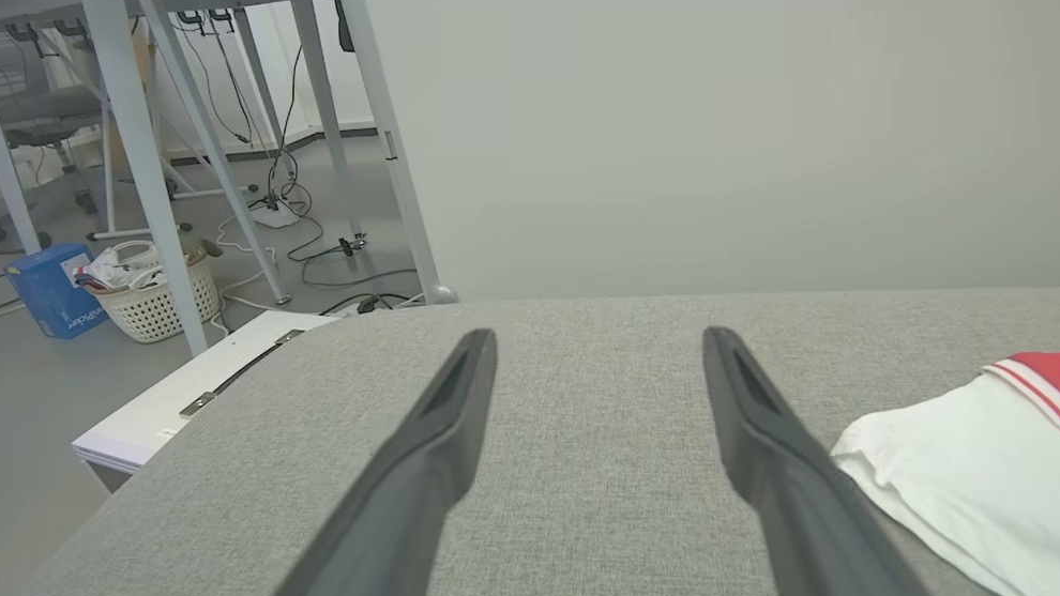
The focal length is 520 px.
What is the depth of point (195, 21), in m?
1.826
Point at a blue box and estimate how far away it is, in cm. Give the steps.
Pixel: (66, 309)
Edges: (43, 251), (77, 334)
Size in pixels = √((77 − 43)² + (334 − 251)²) = 90 px
Actual size ≈ 20.4 cm
Distance from the camera = focal length × actual size / size in pixels = 520 × 20.4 / 90 = 117.9 cm
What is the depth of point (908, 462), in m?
0.229
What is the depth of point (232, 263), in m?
1.492
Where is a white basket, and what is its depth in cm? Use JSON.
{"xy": [142, 312], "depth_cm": 111.3}
